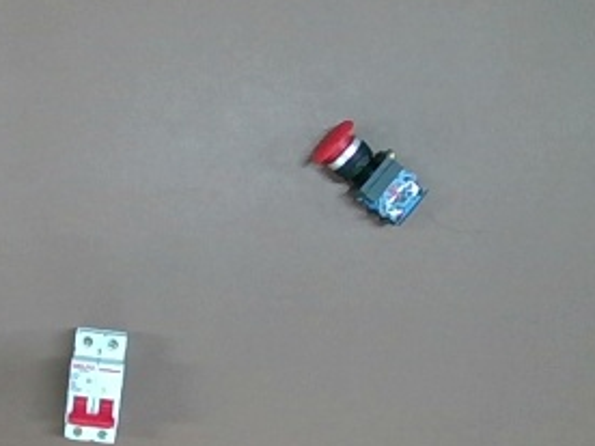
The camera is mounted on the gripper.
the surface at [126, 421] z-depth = 59.9 cm
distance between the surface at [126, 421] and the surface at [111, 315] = 8.0 cm
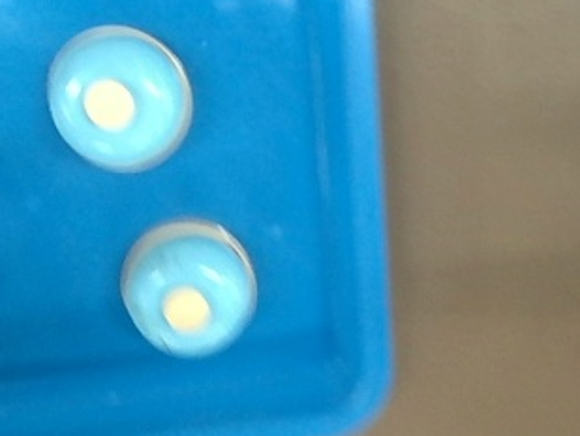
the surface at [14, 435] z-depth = 37.1 cm
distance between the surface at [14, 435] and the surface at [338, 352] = 17.0 cm
